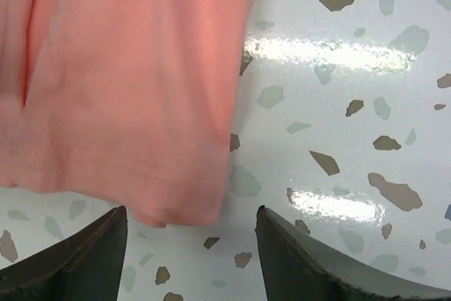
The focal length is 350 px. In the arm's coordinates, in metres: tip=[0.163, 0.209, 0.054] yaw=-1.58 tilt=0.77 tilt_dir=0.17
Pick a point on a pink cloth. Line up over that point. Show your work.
Pink cloth: pixel (102, 62)
Spot straight below the gripper: (199, 204)
Error right in the picture ≈ -0.050 m
Error up in the picture ≈ 0.071 m
Picture right, in the arm's axes = (cos(yaw), sin(yaw)) = (cos(-1.58), sin(-1.58)) = (-0.009, -1.000)
Picture up, in the arm's axes = (-sin(yaw), cos(yaw)) = (1.000, -0.009)
Move = error right · picture right + error up · picture up = -0.050 · (-0.009, -1.000) + 0.071 · (1.000, -0.009) = (0.071, 0.049) m
New position = tip + move = (0.163, 0.209) + (0.071, 0.049) = (0.234, 0.258) m
Distance to move = √(0.071² + 0.049²) = 0.086 m
Lined up before the move (within 0.02 m)? 0.086 ≥ 0.02, so no
